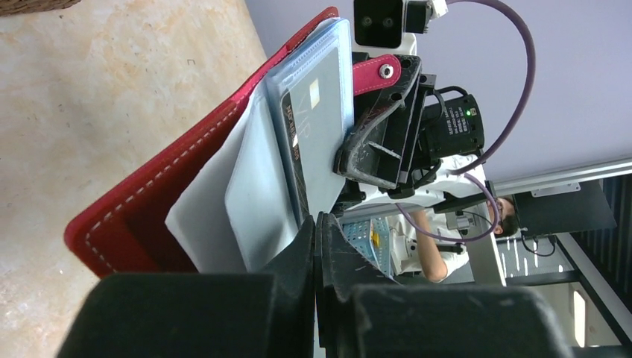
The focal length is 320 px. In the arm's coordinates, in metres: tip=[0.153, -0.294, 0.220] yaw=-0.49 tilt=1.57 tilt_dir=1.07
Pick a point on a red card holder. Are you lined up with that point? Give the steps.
Red card holder: pixel (119, 239)
Spot straight below the gripper: (35, 287)
Gap right in the image ≈ -0.071 m, after correcting for the viewing angle (in raw pixels, the point is right of the landing spot)
Gap up in the image ≈ -0.040 m, after correcting for the viewing angle (in raw pixels, the point is above the landing spot)
Image right, in the arm's axes = (cos(yaw), sin(yaw)) = (cos(-0.49), sin(-0.49)) = (0.882, -0.471)
Image up, in the arm's axes = (-sin(yaw), cos(yaw)) = (0.471, 0.882)
Move = gap right * image right + gap up * image up = -0.071 * (0.882, -0.471) + (-0.040) * (0.471, 0.882) = (-0.081, -0.002) m
New position = tip + move = (0.153, -0.294) + (-0.081, -0.002) = (0.072, -0.296) m
Distance to move = sqrt((-0.081)^2 + (-0.002)^2) = 0.081 m
Lined up (within 0.02 m)? 0.081 >= 0.02, so no
